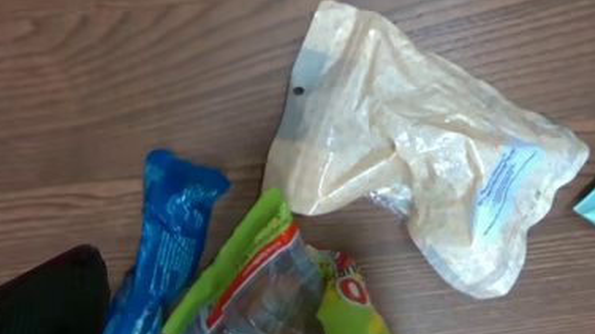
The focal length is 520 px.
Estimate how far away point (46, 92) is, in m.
0.370
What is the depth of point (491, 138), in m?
0.345
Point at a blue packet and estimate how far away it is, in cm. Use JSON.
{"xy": [184, 187], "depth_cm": 34.0}
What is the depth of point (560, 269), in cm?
38.5
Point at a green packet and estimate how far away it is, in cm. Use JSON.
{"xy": [276, 315], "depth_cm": 31.2}
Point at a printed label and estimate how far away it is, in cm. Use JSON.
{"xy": [521, 155], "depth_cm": 34.9}
